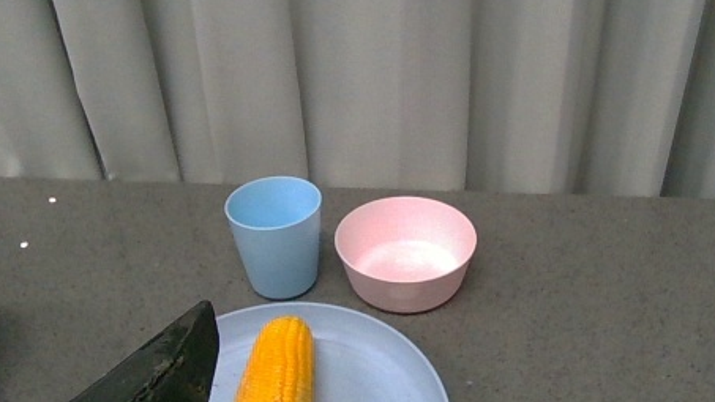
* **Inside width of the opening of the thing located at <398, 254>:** 11 centimetres
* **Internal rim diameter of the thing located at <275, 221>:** 7 centimetres
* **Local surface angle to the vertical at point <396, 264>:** 85°
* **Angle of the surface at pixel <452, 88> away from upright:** 0°
